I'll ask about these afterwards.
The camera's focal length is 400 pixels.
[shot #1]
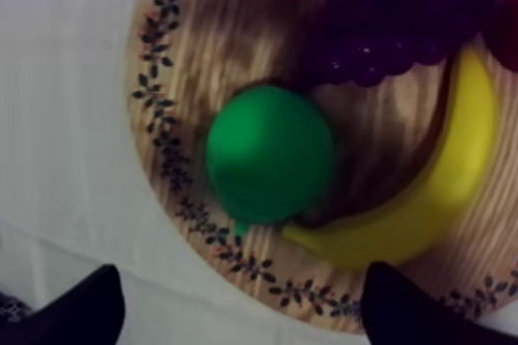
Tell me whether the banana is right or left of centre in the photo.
right
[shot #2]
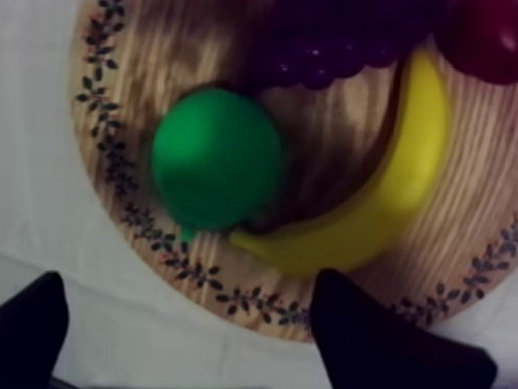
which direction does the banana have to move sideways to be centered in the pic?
left
